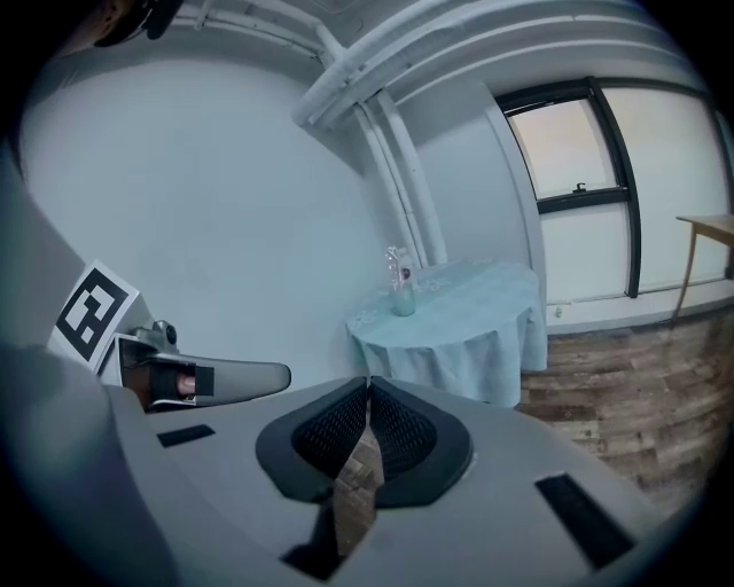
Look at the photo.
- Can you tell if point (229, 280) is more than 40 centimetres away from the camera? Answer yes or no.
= yes
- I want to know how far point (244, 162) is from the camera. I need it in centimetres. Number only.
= 64.4
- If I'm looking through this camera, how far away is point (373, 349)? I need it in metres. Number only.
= 0.495
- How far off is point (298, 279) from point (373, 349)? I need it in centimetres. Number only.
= 55.7
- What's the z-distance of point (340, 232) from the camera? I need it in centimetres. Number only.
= 107.4
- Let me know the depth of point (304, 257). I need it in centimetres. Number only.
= 87.9
